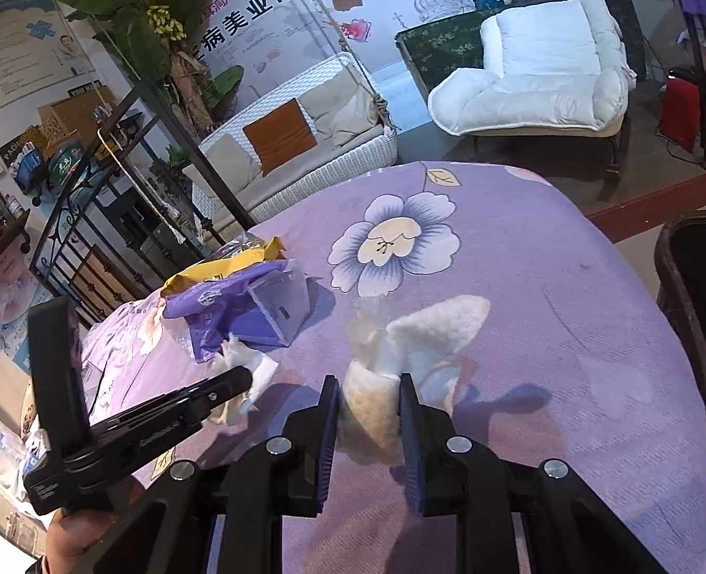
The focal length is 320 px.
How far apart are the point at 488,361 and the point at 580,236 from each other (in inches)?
4.77

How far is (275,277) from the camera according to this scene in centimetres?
27.4

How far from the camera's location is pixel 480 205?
0.897 feet

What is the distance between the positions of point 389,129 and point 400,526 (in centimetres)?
131.8

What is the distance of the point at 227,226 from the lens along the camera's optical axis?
4.877 feet

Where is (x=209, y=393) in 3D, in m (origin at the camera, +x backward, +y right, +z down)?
(-0.175, -0.088, 0.064)

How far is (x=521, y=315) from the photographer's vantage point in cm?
17.9

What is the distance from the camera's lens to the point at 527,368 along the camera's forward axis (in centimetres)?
15.2

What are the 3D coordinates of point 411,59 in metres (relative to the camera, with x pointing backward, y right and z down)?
(-1.649, 0.349, -1.453)

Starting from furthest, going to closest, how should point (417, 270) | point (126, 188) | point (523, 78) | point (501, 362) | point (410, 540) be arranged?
point (126, 188) > point (523, 78) > point (417, 270) > point (501, 362) > point (410, 540)

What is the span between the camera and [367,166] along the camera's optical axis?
4.182ft

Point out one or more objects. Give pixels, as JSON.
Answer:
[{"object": "wall poster", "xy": [257, 15]}]

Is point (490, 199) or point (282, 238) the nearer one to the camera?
point (490, 199)

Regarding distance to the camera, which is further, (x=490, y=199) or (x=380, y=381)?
(x=490, y=199)

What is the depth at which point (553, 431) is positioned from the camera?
0.119 m

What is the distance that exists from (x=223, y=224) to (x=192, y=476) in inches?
63.81

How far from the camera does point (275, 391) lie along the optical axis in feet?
0.827

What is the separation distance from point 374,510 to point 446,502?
102 millimetres
